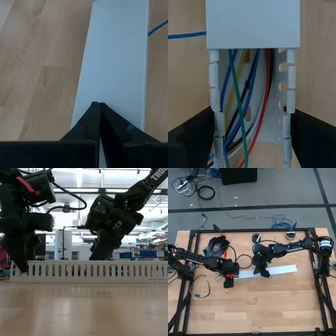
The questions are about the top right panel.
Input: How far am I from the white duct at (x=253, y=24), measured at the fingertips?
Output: Roughly 5.9 centimetres.
